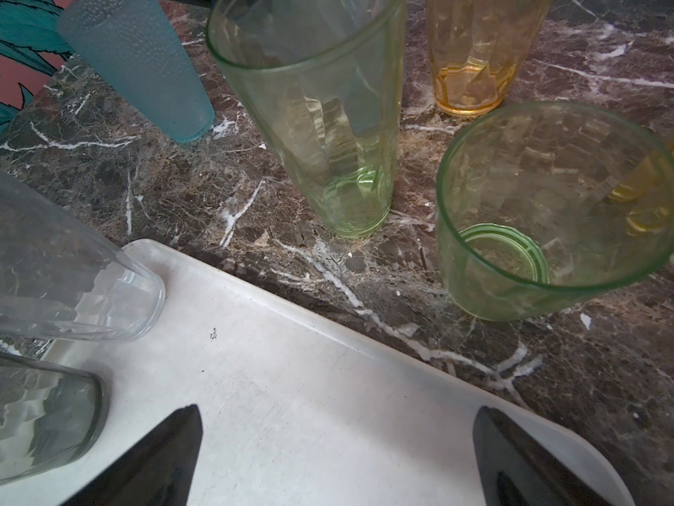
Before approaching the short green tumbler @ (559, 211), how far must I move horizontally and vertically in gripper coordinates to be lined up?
It's 124 mm right and 40 mm up in the gripper's frame.
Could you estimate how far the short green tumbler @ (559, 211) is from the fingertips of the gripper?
159 mm, roughly.
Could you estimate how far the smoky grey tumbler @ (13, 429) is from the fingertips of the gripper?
196 mm, roughly.
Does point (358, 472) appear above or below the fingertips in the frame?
Point (358, 472) appears below the fingertips in the frame.
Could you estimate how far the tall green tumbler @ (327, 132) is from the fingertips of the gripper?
109 mm, roughly.
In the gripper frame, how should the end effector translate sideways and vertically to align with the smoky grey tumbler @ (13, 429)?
The sideways and vertical offset from the gripper's axis to the smoky grey tumbler @ (13, 429) is 182 mm left and 63 mm down.
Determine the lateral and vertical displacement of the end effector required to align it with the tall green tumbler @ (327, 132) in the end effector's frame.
To line the gripper up with the tall green tumbler @ (327, 132) in its own frame, it should move 4 mm left and 79 mm up.
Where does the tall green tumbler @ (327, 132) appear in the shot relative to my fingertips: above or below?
The tall green tumbler @ (327, 132) appears above the fingertips in the shot.
